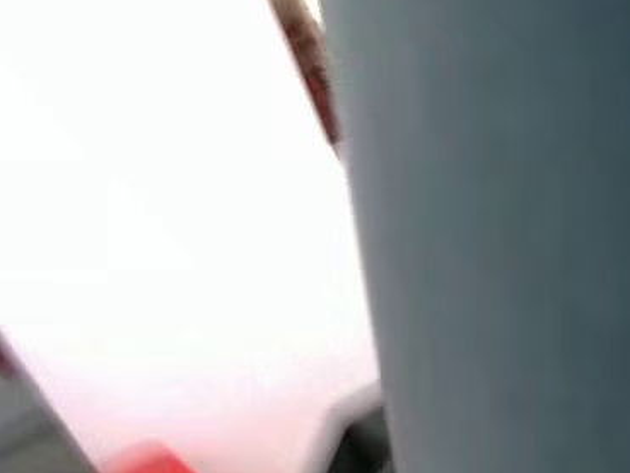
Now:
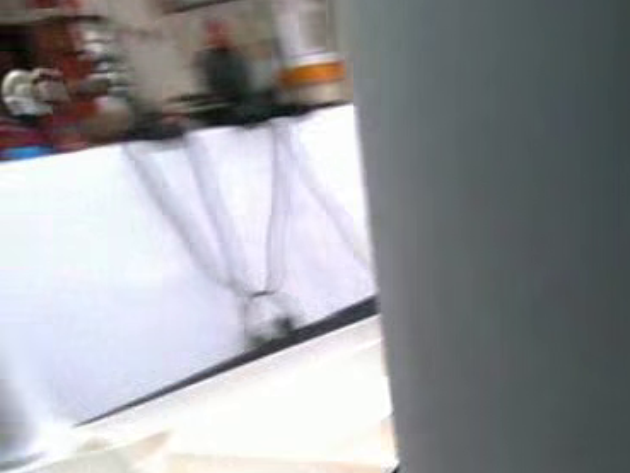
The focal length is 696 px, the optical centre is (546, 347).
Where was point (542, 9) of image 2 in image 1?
out of view
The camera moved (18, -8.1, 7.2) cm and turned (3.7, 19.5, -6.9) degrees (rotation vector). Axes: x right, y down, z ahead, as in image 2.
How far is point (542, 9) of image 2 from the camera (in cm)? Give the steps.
Same point in image 1: out of view, so can't triangulate
Depth ≈ 4.1 cm
